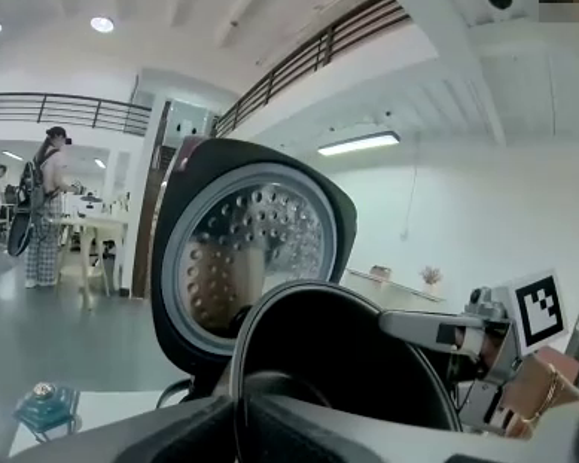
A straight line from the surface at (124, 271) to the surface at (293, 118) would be 2.58 m long.
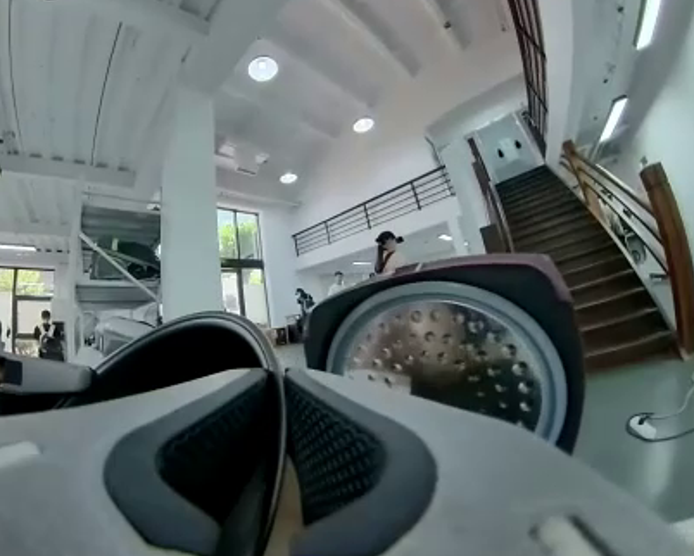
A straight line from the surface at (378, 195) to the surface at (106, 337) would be 6.15 m long.
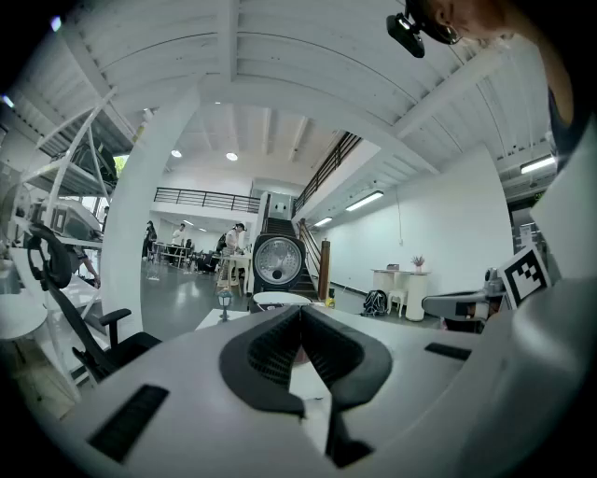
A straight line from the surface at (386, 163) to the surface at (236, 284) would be 3.48 m long.
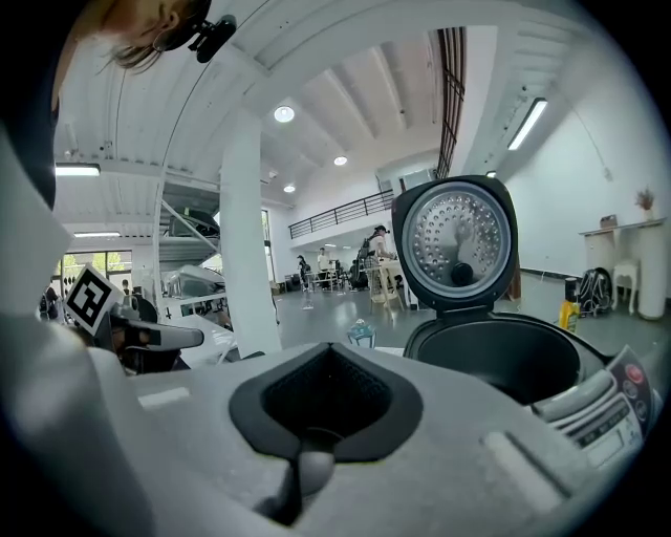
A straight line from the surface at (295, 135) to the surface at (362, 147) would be 2.72 m long.
